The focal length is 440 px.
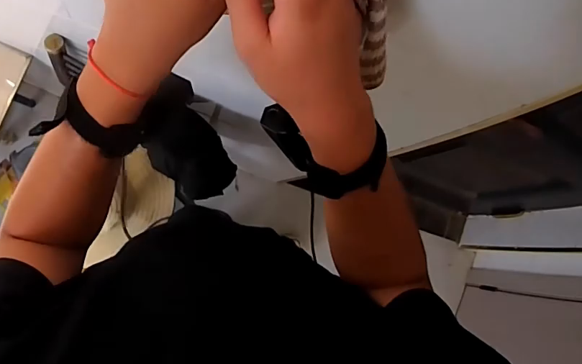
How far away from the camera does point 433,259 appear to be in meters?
1.756

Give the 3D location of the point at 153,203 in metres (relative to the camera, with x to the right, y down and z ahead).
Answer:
(-0.338, 0.057, 1.067)

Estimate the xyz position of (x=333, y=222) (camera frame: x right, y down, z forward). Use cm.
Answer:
(4.1, 3.8, 41.2)

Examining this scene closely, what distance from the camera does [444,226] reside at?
1.754 meters

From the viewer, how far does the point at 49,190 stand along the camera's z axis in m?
0.323

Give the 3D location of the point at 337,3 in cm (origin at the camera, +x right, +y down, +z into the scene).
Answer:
(3.1, -10.1, 24.4)

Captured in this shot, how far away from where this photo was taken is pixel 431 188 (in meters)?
1.613

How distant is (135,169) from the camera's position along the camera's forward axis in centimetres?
100.1

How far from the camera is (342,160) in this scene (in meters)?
0.318

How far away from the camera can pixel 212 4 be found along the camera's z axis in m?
0.253

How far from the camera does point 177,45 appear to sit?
26.6 cm

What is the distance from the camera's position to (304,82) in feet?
0.865
